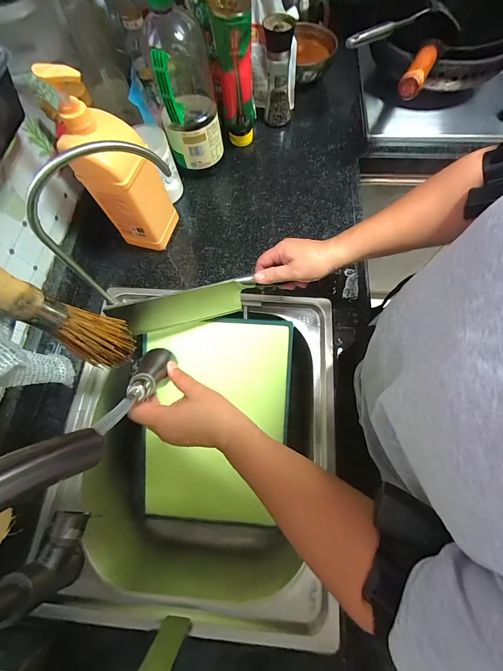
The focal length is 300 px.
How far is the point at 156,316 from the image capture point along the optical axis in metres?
0.454

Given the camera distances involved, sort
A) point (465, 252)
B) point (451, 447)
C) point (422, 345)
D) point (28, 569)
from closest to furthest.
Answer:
point (451, 447)
point (465, 252)
point (422, 345)
point (28, 569)

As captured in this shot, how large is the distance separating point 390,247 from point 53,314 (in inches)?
14.73

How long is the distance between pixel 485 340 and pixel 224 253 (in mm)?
450

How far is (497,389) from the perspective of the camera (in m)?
0.170

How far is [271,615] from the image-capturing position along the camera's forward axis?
410mm

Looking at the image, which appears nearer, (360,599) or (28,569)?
(360,599)

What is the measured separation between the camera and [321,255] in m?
0.379

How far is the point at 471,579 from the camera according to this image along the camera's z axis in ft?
0.669

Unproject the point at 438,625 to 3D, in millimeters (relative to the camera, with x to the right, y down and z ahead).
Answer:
(121, 184, 209)

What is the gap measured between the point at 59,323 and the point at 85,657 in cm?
40.6

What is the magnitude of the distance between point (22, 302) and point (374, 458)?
15.44 inches

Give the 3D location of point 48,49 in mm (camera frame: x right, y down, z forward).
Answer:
(-356, -504, 478)

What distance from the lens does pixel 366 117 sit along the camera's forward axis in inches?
24.92

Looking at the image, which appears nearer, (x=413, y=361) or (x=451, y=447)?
(x=451, y=447)

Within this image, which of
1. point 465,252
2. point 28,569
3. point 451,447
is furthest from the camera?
point 28,569

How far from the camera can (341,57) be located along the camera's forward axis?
0.627 metres

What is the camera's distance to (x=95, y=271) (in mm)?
562

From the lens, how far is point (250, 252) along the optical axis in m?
0.551

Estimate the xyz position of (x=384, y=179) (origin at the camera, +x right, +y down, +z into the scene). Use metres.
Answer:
(0.325, -0.385, 0.675)

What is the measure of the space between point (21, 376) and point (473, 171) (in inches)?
18.56

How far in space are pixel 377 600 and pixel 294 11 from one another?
2.838 ft

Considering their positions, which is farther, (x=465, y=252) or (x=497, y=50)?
(x=497, y=50)
